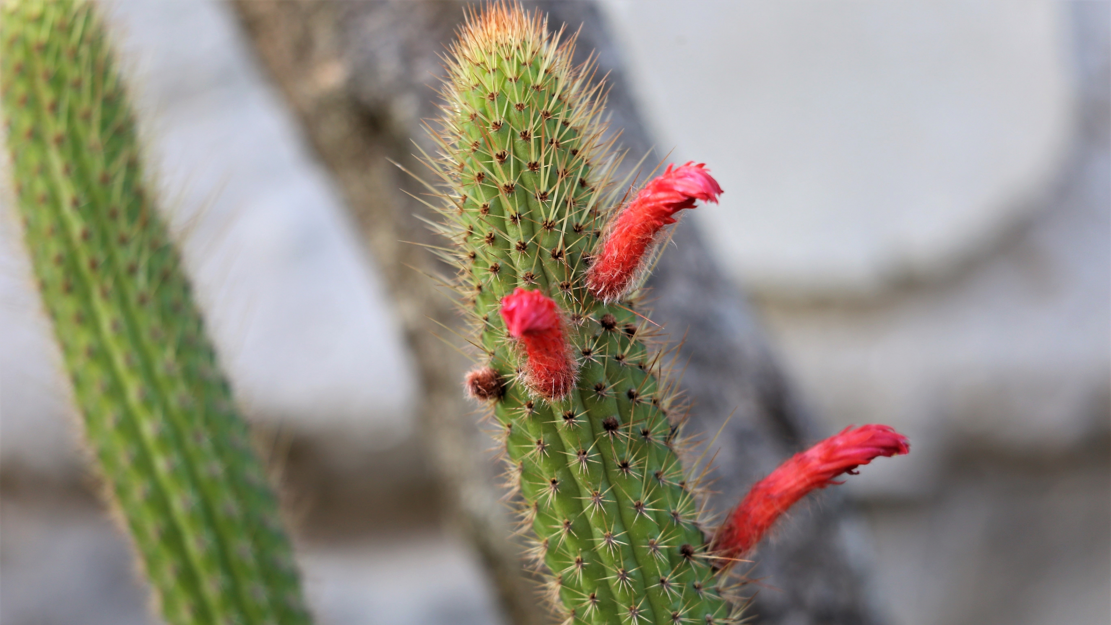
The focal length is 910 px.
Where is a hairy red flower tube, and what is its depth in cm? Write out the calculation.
Pixel: (802, 483)
Endpoints: (713, 543), (889, 427)
Span in pixels = √((889 − 713)² + (543 − 427)²) = 211 px
Real span ≈ 4.0 cm
Distance = focal length × real span ÷ span in pixels = 910 × 4.0 ÷ 211 = 17.3 cm
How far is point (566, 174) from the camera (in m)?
0.162
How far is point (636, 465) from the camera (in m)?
0.166
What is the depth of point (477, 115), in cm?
16.1
